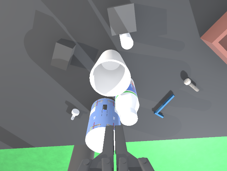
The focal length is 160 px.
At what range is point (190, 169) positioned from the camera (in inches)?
66.48

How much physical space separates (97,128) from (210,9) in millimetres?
315

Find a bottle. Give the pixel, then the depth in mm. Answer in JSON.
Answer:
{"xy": [127, 105], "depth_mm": 278}

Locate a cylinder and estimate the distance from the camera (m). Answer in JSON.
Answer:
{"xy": [126, 41], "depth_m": 0.255}

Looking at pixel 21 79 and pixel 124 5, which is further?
pixel 21 79

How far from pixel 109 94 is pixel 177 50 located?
0.180m

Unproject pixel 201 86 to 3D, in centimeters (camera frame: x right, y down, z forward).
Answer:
(21.4, 0.1, 38.1)

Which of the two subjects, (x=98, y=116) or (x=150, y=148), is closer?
(x=98, y=116)

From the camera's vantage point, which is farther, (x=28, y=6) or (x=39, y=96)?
(x=39, y=96)

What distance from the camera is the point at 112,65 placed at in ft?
1.150

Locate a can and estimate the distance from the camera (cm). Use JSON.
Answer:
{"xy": [99, 122], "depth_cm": 31.7}

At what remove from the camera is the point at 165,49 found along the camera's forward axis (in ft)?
1.108

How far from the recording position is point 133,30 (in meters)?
0.275

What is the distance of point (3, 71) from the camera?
1.181ft

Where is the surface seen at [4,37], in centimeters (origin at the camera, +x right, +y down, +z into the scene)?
(-22.7, -10.0, 32.4)

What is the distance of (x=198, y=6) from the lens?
0.297 m

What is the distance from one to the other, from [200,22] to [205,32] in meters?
0.023

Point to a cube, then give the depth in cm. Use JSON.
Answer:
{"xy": [122, 18], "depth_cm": 26.7}

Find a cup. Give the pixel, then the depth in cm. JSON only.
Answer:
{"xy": [110, 74], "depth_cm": 34.0}

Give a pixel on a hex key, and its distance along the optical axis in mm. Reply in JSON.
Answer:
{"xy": [163, 105], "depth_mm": 400}

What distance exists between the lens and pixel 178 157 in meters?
1.594

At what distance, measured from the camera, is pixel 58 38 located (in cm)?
32.5

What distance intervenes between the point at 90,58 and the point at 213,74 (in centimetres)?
28.8
